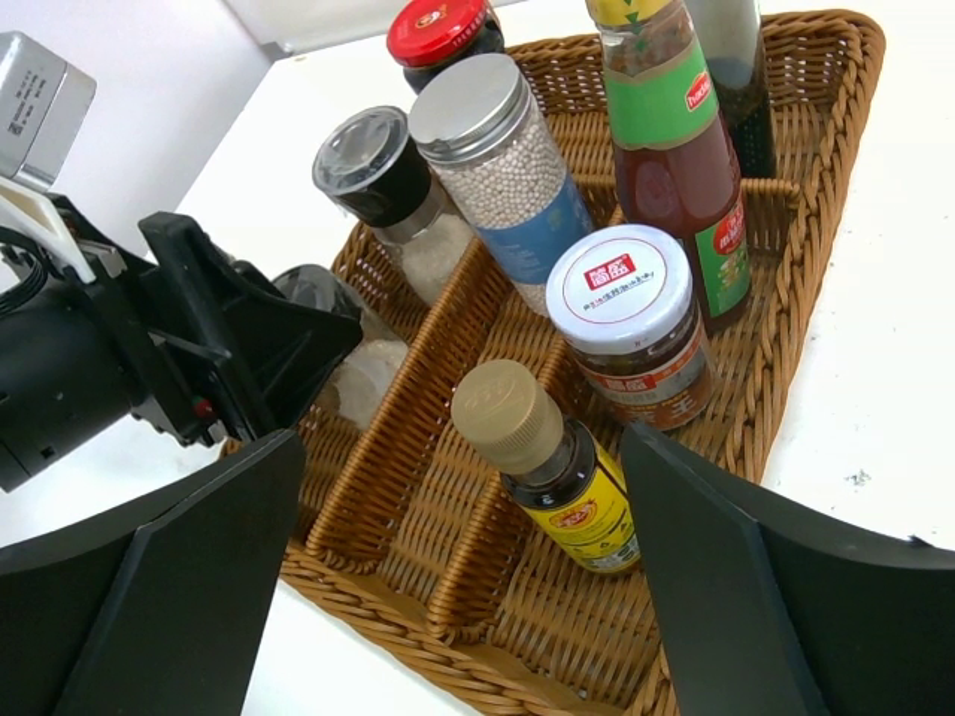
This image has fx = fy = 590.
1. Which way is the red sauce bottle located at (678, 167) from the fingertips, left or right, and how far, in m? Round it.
0.08 m to the right.
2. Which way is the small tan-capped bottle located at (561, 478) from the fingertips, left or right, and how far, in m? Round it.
0.03 m to the right.
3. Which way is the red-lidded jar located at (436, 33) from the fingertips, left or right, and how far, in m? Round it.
0.02 m to the left.
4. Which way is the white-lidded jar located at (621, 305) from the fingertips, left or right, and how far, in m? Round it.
0.06 m to the right.
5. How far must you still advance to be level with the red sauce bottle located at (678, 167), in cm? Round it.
About 13 cm.
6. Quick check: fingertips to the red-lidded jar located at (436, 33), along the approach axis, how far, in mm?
About 281 mm.
